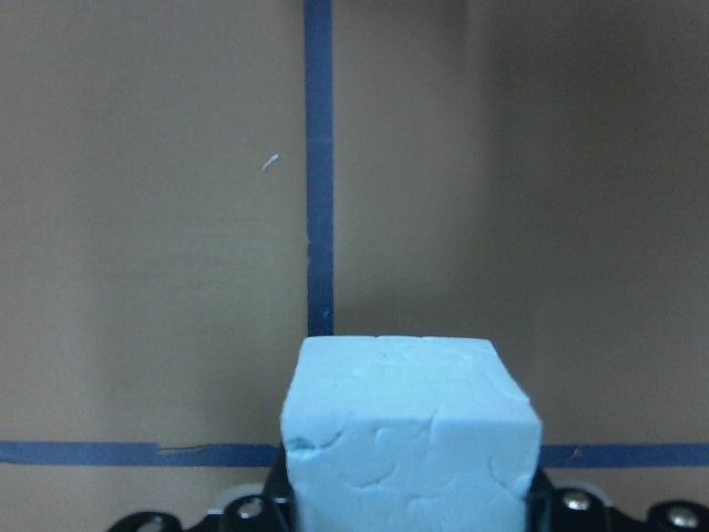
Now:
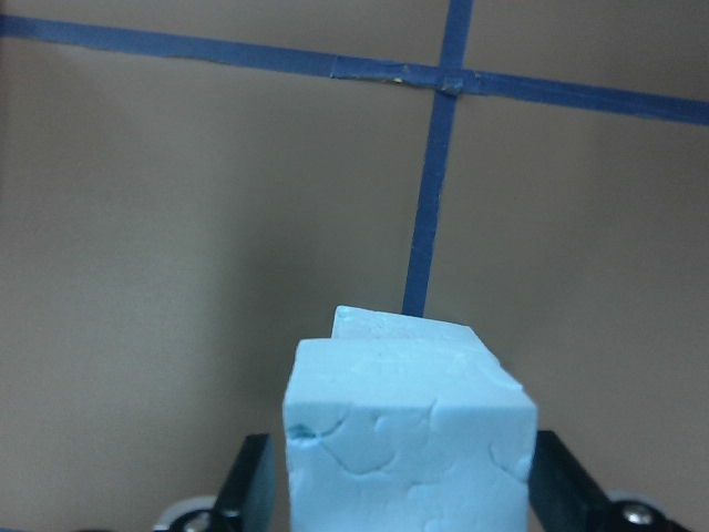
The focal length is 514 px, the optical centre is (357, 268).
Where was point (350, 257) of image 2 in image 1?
out of view
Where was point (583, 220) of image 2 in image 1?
out of view
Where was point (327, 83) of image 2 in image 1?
out of view
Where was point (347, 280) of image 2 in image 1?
out of view
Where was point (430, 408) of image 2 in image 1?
moved
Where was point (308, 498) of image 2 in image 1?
moved
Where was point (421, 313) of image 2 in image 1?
out of view
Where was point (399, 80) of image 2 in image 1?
out of view
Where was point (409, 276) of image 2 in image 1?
out of view
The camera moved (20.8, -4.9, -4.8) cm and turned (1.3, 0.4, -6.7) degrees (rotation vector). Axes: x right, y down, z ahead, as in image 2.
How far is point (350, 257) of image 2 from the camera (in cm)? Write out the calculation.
In image 1: out of view, so can't triangulate
Depth by eye ≈ 23.3 cm
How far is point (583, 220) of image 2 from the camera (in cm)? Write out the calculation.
In image 1: out of view, so can't triangulate
Depth by eye ≈ 22.9 cm
